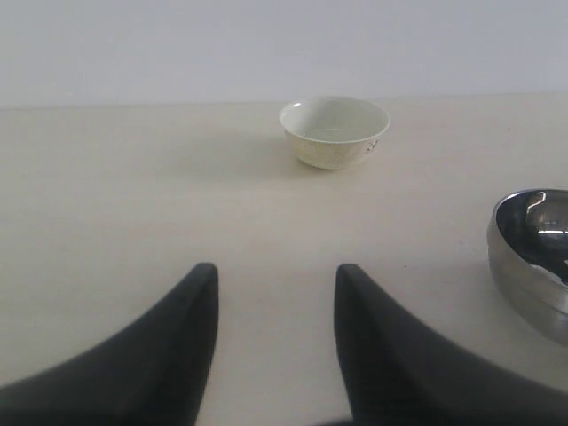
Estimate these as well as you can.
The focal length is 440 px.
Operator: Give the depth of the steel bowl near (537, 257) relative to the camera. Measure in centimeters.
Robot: Approximately 34.7 cm
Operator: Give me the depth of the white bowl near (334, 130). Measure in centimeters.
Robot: Approximately 56.5 cm
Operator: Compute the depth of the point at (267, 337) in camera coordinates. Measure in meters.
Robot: Approximately 0.319 m
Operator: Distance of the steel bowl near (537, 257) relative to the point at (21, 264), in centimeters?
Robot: Approximately 43.0 cm
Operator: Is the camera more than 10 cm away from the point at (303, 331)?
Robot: Yes
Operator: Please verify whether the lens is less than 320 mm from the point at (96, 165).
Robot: No
